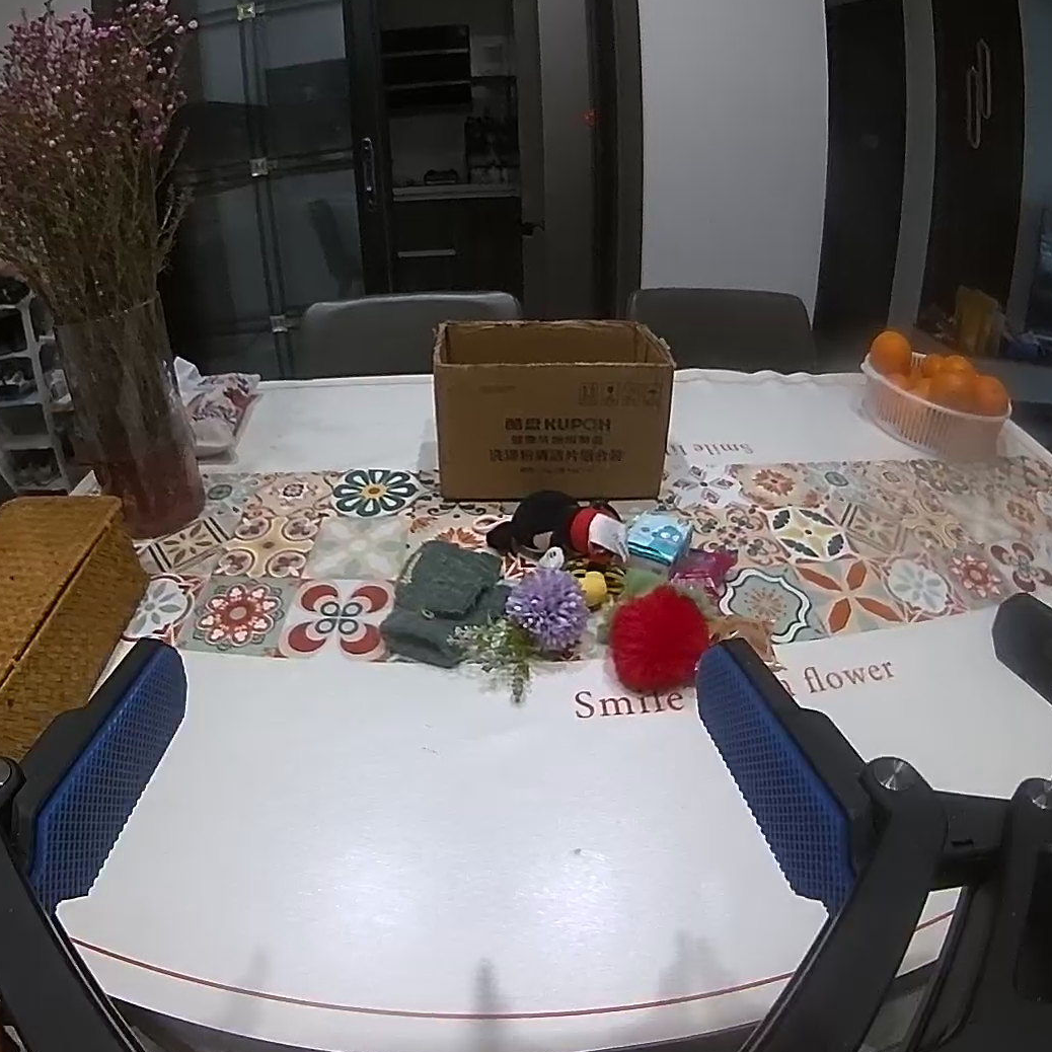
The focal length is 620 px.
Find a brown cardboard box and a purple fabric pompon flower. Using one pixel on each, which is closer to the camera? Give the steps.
Brown cardboard box: pixel (540, 405), depth ≈ 58.1 cm
Purple fabric pompon flower: pixel (546, 602), depth ≈ 43.6 cm
Comparison: 43.6 < 58.1
Closer to the camera: purple fabric pompon flower
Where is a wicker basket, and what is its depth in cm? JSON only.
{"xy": [5, 644], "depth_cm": 34.8}
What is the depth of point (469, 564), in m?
0.511
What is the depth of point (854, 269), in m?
2.699
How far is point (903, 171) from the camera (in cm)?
217.6
